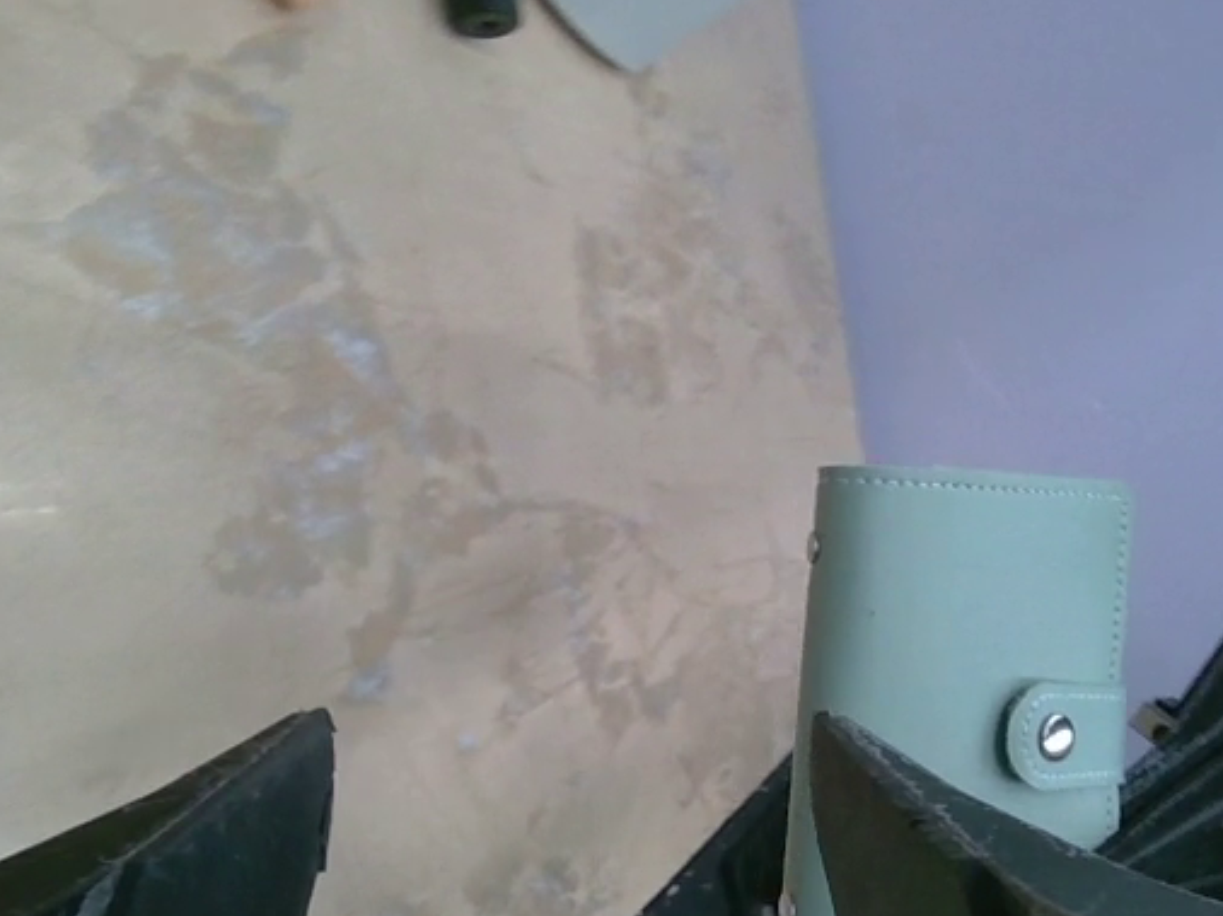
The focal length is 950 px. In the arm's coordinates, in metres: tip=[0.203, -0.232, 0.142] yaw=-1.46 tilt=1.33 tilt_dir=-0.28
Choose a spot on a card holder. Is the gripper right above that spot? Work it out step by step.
Card holder: pixel (968, 588)
Going straight down, the gripper lands at: (104, 764)
Gap right in the image ≈ 0.063 m
Gap up in the image ≈ 0.031 m
Image right, in the arm's axes = (cos(yaw), sin(yaw)) = (cos(-1.46), sin(-1.46)) = (0.111, -0.994)
Image up, in the arm's axes = (-sin(yaw), cos(yaw)) = (0.994, 0.111)
Move = gap right × image right + gap up × image up = 0.063 × (0.111, -0.994) + 0.031 × (0.994, 0.111) = (0.038, -0.059) m
Goal = tip + move = (0.203, -0.232) + (0.038, -0.059) = (0.241, -0.291) m
Distance to move = √(0.038² + (-0.059)²) = 0.070 m
Lined up (within 0.02 m)? 0.070 ≥ 0.02, so no
